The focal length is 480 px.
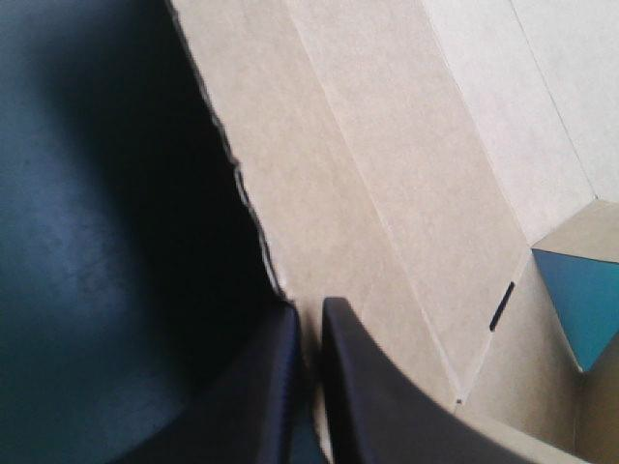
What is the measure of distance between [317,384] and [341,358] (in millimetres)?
35

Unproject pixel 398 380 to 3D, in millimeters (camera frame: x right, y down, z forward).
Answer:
(15, 29, 80)

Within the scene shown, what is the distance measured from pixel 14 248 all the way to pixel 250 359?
159 mm

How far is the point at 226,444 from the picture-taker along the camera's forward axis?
62 mm

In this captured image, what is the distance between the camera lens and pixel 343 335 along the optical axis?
95mm

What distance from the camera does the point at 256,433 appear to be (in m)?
0.064

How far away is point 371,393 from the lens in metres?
0.075

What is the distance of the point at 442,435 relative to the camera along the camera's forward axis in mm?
63

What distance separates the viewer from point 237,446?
61 mm

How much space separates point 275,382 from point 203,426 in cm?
1.6

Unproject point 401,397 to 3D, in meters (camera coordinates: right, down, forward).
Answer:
(0.015, 0.029, 0.074)

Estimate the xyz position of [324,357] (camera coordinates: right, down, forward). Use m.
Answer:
(0.004, 0.033, 0.106)

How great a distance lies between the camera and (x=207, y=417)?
2.73 inches

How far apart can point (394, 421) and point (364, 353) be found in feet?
0.070

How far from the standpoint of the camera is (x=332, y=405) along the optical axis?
0.314ft

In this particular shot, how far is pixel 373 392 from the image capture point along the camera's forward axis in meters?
0.076
